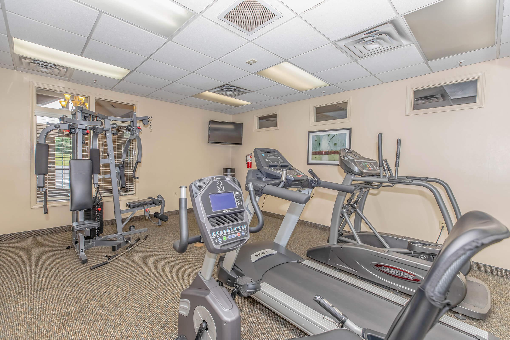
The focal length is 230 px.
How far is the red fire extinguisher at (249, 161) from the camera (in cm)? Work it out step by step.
Opposite edges: (249, 153), (249, 168)
Actual size ~ 35.7 cm
Size in the image = 168 - 153 = 15 px
Distance = focal length * actual size / size in the image = 230 * 35.7 / 15 = 547.4 cm
